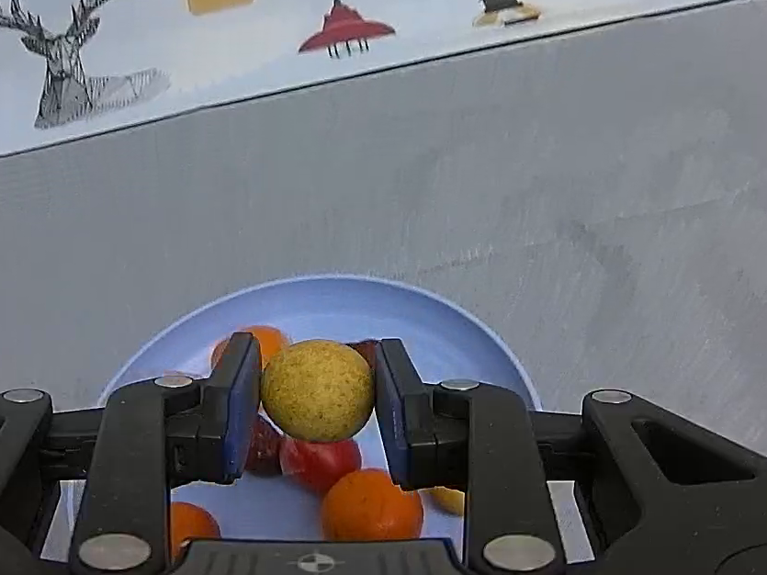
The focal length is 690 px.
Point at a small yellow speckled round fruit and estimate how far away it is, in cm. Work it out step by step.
Location: (317, 389)
Edge pixels: (317, 339), (317, 442)
Size in pixels = 442 - 339 = 103 px
True size ≈ 2.0 cm
Depth = focal length · true size / size in pixels = 690 · 2.0 / 103 = 13.4 cm
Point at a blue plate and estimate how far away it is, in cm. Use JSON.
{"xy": [450, 344], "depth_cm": 30.3}
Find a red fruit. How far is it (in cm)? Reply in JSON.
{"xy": [317, 465], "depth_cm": 26.1}
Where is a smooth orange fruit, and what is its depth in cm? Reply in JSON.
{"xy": [363, 506], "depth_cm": 23.4}
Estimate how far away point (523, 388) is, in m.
0.266
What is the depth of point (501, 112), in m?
0.453
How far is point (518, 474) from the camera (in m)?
0.072
